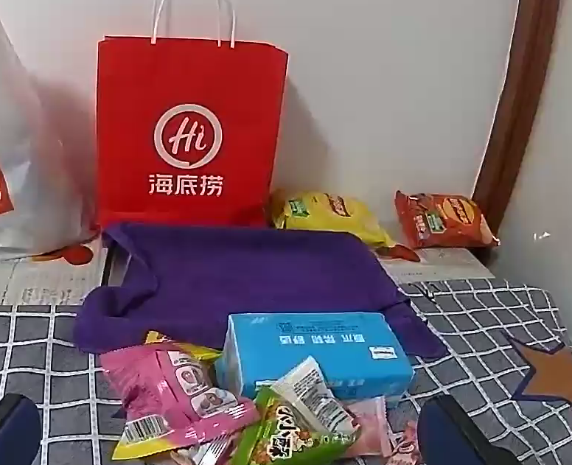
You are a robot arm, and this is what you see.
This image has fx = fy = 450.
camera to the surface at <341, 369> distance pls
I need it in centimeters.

36.4 centimeters

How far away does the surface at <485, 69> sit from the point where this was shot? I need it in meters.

0.737 meters

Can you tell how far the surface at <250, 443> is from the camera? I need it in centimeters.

28.3 centimeters

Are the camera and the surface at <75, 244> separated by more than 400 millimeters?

yes

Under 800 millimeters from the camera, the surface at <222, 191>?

yes

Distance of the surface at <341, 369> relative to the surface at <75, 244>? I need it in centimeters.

40.2 centimeters

